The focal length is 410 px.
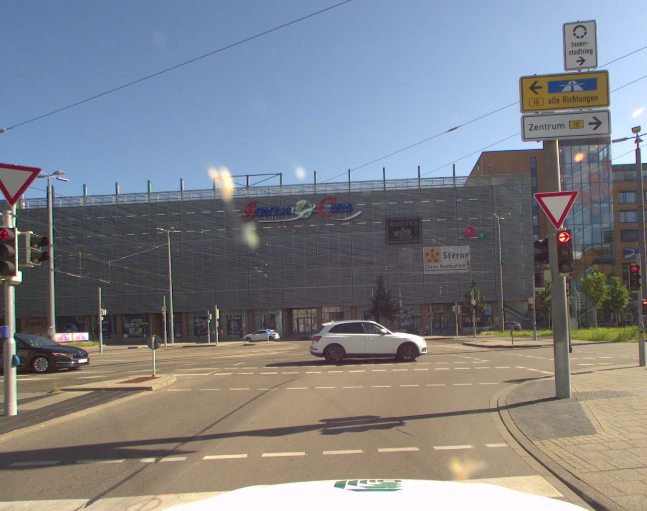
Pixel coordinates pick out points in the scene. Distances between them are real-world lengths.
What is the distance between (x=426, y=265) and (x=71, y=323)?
186 feet

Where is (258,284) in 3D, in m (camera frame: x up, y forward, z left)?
(-4.64, 65.32, 9.88)

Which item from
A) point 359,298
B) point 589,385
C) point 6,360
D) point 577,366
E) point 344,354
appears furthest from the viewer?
point 359,298

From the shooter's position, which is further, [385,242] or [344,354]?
[385,242]

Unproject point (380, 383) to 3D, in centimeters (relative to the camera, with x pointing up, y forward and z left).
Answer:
(-321, 1016, -146)

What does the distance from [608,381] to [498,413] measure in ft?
14.0

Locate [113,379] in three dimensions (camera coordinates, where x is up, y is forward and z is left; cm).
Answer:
(-353, 1198, 596)

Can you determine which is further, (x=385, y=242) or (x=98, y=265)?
(x=98, y=265)

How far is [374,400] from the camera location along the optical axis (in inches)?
317

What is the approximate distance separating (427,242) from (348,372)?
5235 centimetres

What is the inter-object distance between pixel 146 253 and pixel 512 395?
77.7 metres

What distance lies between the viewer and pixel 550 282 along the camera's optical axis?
51705 millimetres

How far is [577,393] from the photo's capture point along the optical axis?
745cm

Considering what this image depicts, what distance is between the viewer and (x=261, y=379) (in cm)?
1119

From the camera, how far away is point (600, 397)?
22.9 feet

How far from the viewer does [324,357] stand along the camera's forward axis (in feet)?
49.7

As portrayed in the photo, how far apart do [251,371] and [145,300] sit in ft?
196

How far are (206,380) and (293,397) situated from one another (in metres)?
4.01

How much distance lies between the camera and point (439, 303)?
63.0 meters

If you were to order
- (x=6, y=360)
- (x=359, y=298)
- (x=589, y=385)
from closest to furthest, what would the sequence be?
(x=6, y=360) → (x=589, y=385) → (x=359, y=298)

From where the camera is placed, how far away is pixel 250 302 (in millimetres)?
64702

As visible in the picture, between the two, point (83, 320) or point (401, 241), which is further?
point (83, 320)

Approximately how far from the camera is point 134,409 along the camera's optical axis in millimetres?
7585
